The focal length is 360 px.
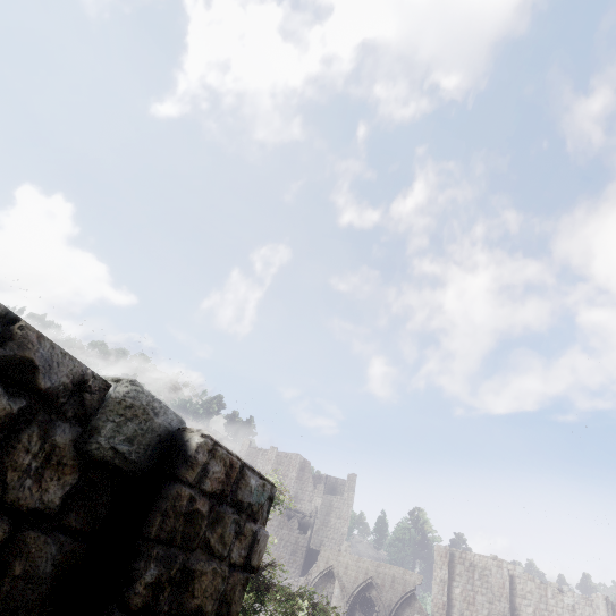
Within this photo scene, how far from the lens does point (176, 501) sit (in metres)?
2.19

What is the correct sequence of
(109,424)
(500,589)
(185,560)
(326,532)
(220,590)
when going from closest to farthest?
(109,424) → (185,560) → (220,590) → (500,589) → (326,532)

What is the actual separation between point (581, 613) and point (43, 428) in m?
51.6

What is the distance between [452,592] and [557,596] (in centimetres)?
850

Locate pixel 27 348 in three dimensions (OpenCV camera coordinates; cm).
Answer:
(-134, 21, 181)

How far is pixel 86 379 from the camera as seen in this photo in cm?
206

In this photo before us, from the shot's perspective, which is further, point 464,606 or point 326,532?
point 326,532

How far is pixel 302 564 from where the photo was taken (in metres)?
43.4

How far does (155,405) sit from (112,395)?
0.99 feet

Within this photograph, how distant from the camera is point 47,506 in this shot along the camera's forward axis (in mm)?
1831

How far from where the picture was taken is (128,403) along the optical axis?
2200 millimetres

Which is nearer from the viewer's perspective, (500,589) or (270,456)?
(500,589)

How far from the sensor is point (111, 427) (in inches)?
82.6

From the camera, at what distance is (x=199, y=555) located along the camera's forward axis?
7.70ft

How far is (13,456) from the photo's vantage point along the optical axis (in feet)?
5.63

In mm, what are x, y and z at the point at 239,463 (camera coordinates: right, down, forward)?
(-521, 1227, 2781)

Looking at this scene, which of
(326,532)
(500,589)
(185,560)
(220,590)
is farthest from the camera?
(326,532)

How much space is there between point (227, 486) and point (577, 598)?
1984 inches

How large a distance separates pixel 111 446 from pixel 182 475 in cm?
46

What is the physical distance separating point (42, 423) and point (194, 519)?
3.60 feet

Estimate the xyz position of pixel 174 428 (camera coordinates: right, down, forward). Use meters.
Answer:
(-0.92, 0.85, 2.52)

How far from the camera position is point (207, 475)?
2438 mm
